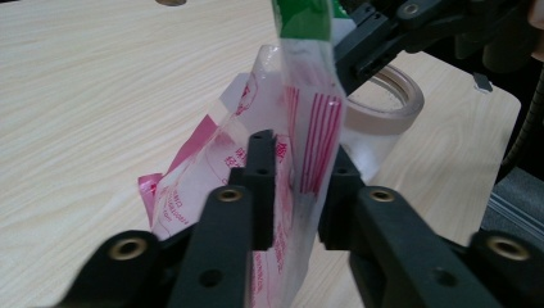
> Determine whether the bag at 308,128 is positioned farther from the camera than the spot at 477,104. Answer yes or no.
no
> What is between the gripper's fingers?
a clear plastic bag with pink print
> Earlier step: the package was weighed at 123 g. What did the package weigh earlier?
The package weighed 123 g.
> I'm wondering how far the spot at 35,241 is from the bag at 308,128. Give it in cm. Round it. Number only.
21
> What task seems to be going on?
Two robot grippers seem to be handling a plastic package, perhaps to open it.
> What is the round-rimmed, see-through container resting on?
the light wood table
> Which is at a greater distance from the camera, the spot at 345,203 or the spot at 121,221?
spot at 121,221
